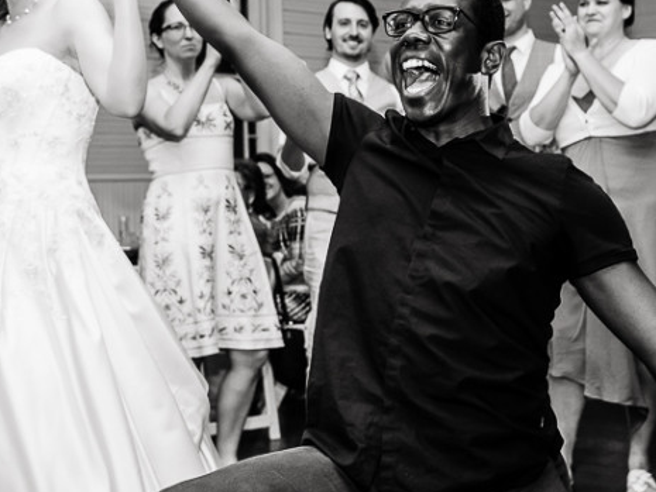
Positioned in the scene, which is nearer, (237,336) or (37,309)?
(37,309)

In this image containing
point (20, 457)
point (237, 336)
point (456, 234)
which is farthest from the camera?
point (237, 336)

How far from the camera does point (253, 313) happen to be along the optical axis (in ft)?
15.4

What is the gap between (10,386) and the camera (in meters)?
2.69

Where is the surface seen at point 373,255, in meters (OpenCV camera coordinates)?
(0.07, 0.01, 1.94)

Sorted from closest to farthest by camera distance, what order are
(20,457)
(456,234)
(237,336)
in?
1. (456,234)
2. (20,457)
3. (237,336)

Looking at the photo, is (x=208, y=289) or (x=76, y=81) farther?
(x=208, y=289)

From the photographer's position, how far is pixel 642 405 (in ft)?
14.1

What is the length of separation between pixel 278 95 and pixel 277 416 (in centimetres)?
379

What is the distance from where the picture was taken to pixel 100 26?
2.94 metres

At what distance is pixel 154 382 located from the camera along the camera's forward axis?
281cm

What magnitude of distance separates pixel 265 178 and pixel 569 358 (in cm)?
349

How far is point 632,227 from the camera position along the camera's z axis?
165 inches

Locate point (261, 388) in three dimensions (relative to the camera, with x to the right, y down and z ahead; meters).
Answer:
(-0.32, 0.68, 6.27)

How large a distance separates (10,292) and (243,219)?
2026 millimetres

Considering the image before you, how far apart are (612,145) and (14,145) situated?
6.79 ft

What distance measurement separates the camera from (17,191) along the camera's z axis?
9.62 ft

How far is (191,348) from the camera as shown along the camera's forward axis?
15.2ft

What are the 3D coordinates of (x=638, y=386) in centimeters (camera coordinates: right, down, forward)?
(102, 46, 427)

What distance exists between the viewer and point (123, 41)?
2791 mm

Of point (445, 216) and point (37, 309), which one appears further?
point (37, 309)

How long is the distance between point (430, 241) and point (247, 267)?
287 cm

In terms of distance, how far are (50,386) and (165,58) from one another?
2.28 metres
